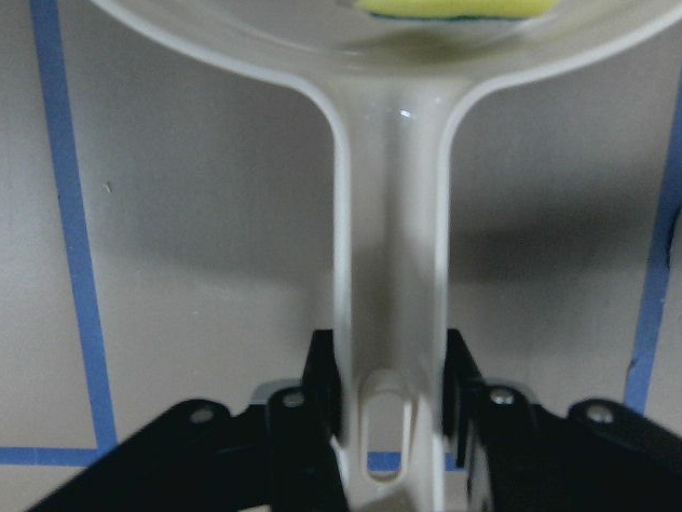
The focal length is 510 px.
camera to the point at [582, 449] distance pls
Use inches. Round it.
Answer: 4 inches
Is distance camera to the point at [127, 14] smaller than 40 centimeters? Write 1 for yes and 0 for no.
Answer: 1
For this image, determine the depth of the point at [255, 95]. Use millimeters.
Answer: 189 millimeters
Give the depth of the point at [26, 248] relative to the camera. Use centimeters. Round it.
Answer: 21 centimeters
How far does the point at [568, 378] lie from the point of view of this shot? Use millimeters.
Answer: 219 millimeters
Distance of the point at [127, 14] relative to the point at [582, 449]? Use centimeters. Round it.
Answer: 17 centimeters
